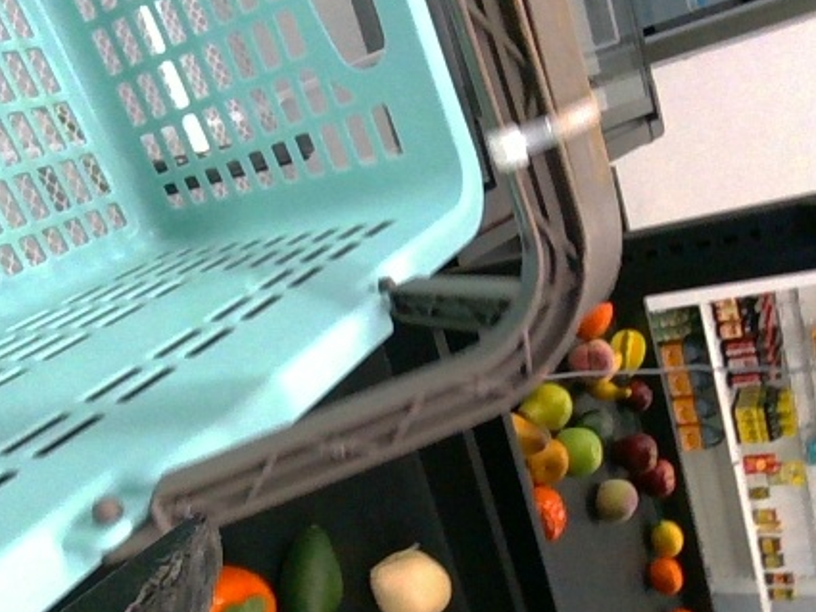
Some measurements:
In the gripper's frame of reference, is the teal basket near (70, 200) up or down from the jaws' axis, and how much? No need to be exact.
It's 4 cm down in the gripper's frame.
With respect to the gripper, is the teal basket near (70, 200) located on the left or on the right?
Looks like left.
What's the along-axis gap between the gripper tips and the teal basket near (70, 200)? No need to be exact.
30 cm or so.
